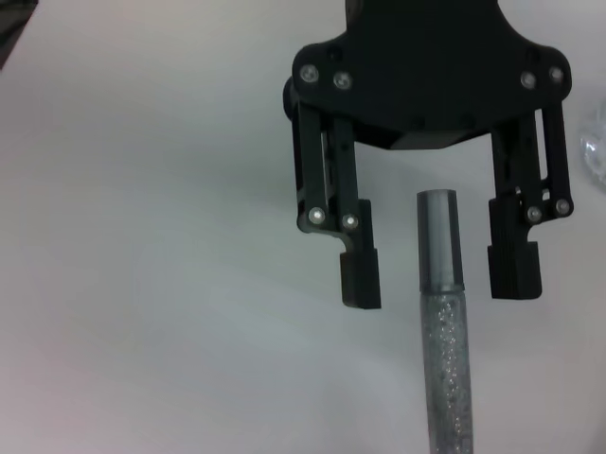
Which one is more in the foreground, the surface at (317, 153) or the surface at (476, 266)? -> The surface at (317, 153).
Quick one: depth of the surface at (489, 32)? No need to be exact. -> ~15 cm.
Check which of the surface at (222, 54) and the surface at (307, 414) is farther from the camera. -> The surface at (222, 54).
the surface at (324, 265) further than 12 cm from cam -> Yes.
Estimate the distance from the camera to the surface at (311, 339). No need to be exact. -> ~27 cm.
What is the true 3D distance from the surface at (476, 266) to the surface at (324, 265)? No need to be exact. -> ~8 cm.
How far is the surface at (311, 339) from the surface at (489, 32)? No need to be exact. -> ~16 cm.
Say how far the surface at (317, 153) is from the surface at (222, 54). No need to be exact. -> ~17 cm.
